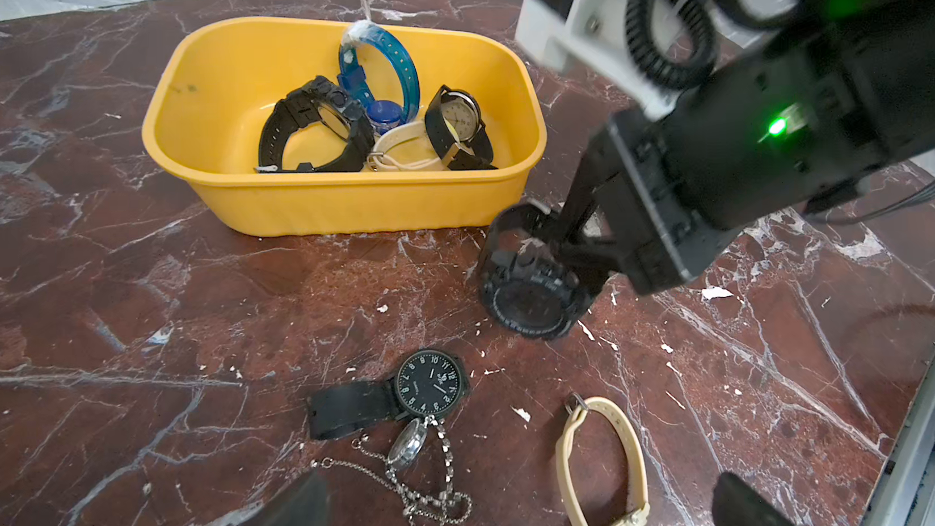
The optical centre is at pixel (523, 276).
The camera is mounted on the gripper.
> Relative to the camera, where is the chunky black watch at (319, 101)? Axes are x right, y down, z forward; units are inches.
(-6.1, -4.9, 11.4)
